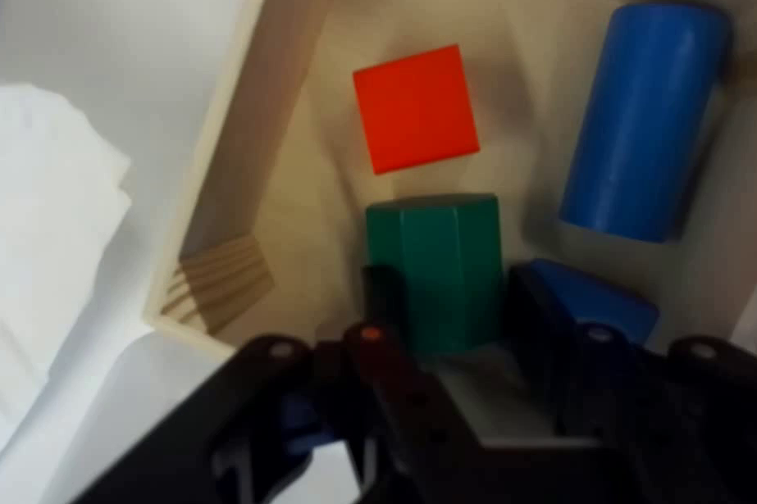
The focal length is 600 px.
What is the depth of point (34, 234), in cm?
22.8
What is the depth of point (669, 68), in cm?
17.1
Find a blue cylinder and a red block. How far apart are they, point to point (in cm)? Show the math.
Blue cylinder: at (645, 119), depth ≈ 17.5 cm
Red block: at (417, 111), depth ≈ 17.2 cm
Difference across the image ≈ 6.7 cm
Depth difference = 17.5 − 17.2 = 0.3 cm
Distance = √(difference across the image² + depth difference²) = √(6.7² + 0.3²) = 6.7 cm
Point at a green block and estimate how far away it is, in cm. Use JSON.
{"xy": [440, 272], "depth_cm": 16.3}
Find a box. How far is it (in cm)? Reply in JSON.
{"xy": [244, 174], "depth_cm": 18.5}
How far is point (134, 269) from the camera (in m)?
0.23
